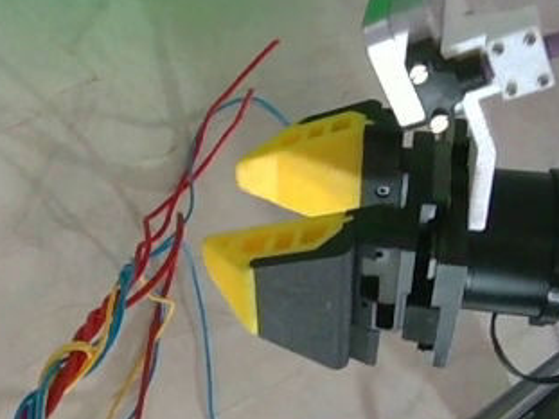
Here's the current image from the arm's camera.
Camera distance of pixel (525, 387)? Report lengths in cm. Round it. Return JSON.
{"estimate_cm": 55}
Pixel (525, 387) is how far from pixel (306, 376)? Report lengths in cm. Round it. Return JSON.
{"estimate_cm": 22}
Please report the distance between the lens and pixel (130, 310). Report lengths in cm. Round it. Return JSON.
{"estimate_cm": 35}
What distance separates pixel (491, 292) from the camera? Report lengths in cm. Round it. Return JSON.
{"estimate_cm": 26}
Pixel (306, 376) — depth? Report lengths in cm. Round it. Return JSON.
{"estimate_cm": 42}
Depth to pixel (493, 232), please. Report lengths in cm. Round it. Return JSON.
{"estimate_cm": 25}
